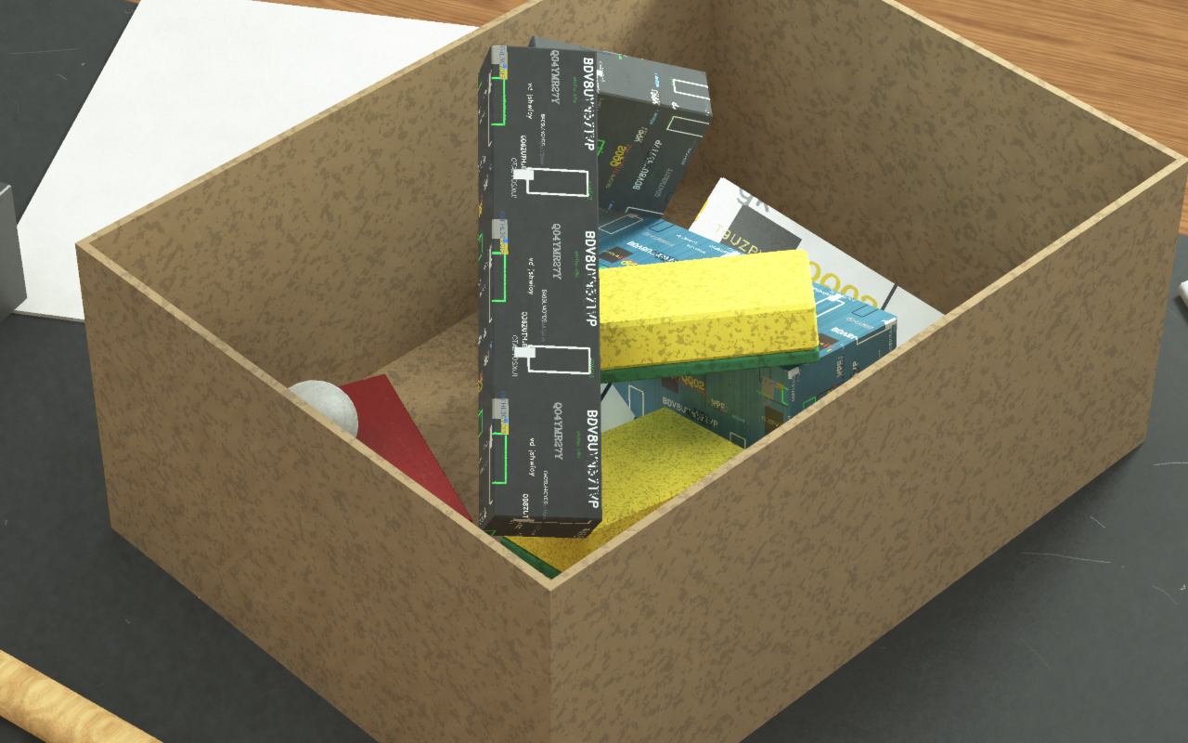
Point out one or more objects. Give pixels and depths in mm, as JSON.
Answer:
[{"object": "box", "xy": [538, 293], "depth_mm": 1304}]

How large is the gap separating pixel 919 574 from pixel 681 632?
172 millimetres

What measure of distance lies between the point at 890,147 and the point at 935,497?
0.767ft

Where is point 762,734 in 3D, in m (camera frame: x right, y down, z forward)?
(0.074, 0.159, 1.379)

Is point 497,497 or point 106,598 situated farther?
point 106,598

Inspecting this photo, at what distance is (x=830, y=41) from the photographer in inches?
61.30

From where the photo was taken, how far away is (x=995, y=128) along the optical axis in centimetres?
149.8

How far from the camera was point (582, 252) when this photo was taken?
1.312m

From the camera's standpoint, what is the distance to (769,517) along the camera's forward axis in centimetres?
129.9

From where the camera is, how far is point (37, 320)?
1.593 metres

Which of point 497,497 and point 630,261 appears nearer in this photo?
point 497,497

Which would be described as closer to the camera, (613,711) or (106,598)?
(613,711)

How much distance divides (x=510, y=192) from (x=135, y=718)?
0.956ft

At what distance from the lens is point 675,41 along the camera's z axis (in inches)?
63.27

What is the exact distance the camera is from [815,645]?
4.538ft

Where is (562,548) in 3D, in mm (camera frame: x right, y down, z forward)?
(-13, 75, 1336)

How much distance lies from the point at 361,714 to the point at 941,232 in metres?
0.399

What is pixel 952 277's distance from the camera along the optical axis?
61.87 inches
